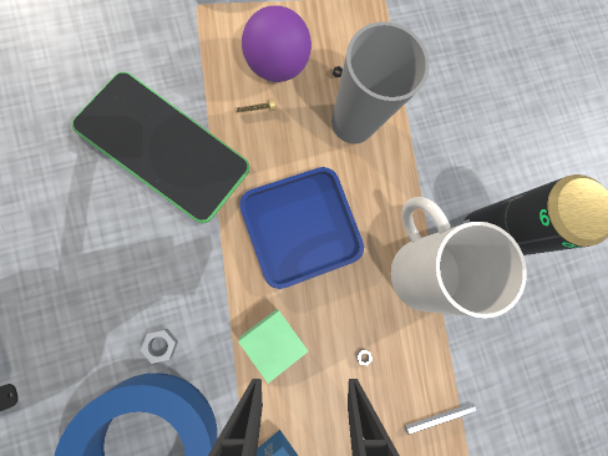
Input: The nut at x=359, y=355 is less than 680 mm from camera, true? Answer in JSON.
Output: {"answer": true}
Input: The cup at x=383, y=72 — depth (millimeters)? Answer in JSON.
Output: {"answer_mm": 361}
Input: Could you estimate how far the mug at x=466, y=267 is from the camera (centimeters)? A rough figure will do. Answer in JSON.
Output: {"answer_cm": 38}
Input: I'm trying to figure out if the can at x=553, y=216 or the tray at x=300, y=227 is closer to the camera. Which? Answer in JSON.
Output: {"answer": "can"}
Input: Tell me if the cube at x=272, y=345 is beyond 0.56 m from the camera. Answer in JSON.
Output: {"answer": false}
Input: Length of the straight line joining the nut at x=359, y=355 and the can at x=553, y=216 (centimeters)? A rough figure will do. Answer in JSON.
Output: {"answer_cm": 20}
